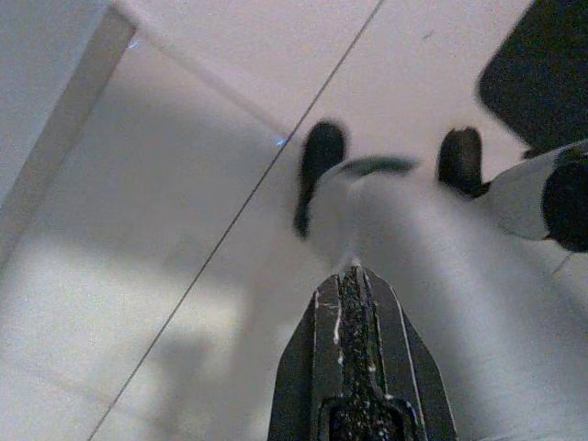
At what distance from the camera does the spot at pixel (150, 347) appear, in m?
0.638 meters.
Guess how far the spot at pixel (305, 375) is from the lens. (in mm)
73 millimeters.
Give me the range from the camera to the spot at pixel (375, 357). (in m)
0.074 meters.
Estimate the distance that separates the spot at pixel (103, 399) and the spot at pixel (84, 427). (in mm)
67 millimeters.
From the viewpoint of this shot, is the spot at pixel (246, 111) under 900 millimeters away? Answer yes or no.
Yes.
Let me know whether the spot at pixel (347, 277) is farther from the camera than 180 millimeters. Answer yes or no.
No.
